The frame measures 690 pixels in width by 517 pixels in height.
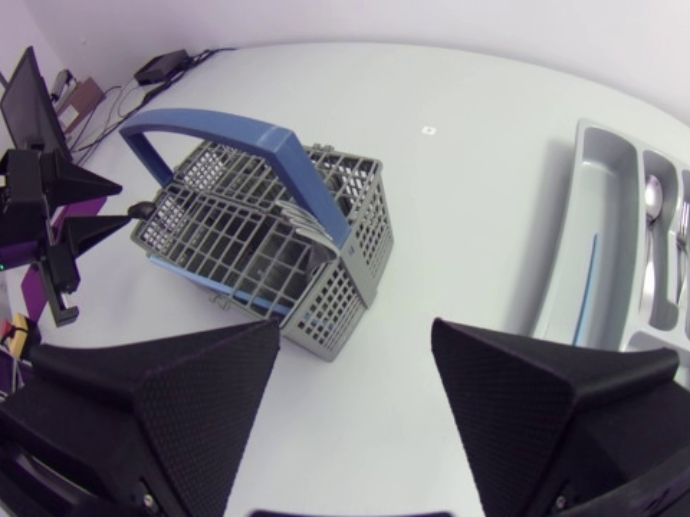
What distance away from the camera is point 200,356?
6.3 centimetres

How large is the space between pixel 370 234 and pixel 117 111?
1.145 metres

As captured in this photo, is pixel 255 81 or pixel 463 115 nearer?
pixel 463 115

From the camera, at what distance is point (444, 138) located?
40.1 centimetres

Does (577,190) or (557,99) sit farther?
(557,99)

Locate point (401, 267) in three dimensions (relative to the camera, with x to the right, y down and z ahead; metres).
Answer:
(0.057, 0.010, 0.329)

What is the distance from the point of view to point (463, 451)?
230mm

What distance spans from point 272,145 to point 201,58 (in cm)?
96.2

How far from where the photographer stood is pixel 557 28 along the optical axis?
36.8 cm

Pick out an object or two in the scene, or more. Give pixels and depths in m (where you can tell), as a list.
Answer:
- organizer (603, 216): 0.287 m
- basket (258, 252): 0.227 m
- spoon (653, 201)
- fork (683, 236)

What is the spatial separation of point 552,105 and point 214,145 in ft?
1.567

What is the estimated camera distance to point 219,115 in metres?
0.159

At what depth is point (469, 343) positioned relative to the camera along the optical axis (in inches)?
3.28

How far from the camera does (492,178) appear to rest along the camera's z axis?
0.352 m

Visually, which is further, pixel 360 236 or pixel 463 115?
pixel 463 115

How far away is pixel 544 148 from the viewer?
354 mm

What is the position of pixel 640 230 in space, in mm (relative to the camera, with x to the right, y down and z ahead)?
(284, -23, 218)

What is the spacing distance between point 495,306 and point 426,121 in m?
0.281
